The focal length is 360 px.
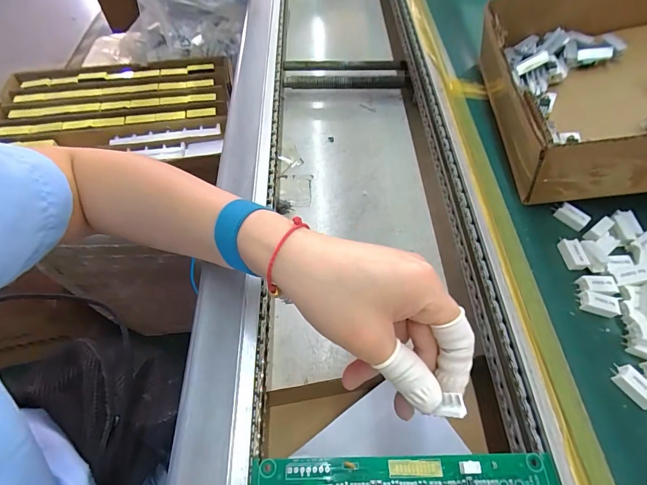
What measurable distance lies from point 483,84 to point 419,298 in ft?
1.165

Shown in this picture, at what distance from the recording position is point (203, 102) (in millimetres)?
570

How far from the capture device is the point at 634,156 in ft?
0.899

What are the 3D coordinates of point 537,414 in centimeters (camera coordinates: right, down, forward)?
(14.7, 11.8, 24.9)

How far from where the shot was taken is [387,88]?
0.592m

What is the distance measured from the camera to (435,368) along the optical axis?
0.205 m

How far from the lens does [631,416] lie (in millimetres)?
240

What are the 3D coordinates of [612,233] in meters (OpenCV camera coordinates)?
(0.248, -0.007, 0.312)

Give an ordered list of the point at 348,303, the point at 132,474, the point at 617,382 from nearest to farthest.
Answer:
the point at 348,303
the point at 617,382
the point at 132,474

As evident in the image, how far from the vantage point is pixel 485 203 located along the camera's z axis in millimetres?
335

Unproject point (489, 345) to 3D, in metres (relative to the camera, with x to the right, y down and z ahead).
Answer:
(0.139, 0.086, 0.303)

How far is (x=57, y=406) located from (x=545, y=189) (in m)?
0.486

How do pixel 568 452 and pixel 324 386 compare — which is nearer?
pixel 568 452

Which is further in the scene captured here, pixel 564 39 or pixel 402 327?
pixel 564 39

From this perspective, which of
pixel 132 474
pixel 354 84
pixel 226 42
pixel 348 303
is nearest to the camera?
pixel 348 303

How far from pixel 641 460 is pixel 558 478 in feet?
0.179

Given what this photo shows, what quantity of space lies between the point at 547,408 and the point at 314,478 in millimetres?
161

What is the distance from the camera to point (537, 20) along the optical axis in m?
0.403

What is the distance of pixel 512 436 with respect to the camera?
270 mm

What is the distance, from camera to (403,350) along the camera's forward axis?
19.3 cm

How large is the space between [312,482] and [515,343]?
6.83 inches

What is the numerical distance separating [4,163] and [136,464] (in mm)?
257

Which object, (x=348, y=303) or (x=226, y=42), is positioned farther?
(x=226, y=42)
